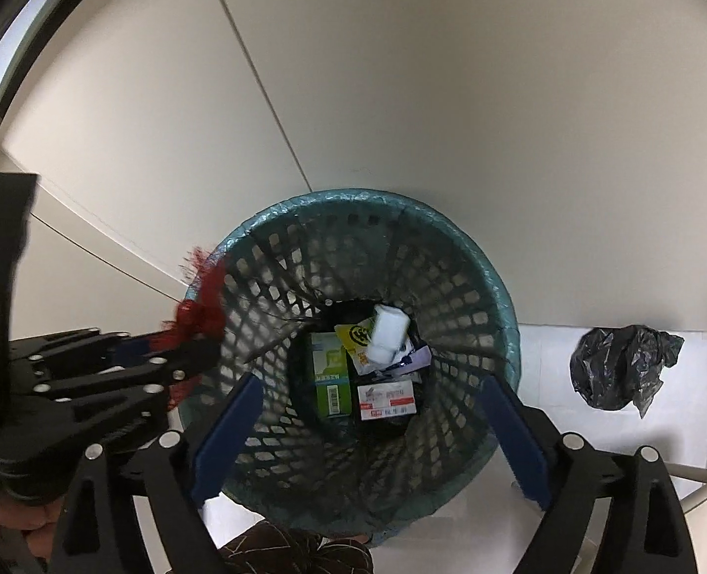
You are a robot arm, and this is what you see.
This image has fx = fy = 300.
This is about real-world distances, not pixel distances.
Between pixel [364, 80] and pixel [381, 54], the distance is 2.3 centimetres.
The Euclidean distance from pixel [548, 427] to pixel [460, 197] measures 21.4 centimetres.
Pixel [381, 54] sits 13.1 centimetres from the camera.
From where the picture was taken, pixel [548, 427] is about 6.9 centimetres away.
